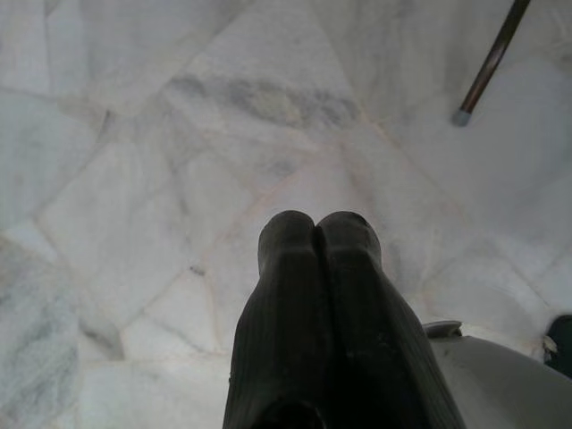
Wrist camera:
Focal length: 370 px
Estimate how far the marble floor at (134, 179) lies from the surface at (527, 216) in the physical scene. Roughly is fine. approx. 71 cm
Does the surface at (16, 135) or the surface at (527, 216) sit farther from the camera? the surface at (16, 135)
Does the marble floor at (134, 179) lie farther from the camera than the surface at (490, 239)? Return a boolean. true
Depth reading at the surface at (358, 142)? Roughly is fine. approx. 64 cm
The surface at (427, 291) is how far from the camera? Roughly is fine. approx. 60 cm
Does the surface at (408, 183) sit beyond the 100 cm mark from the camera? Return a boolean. false
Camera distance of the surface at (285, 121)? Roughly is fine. approx. 67 cm
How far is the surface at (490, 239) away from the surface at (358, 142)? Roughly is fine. approx. 27 cm
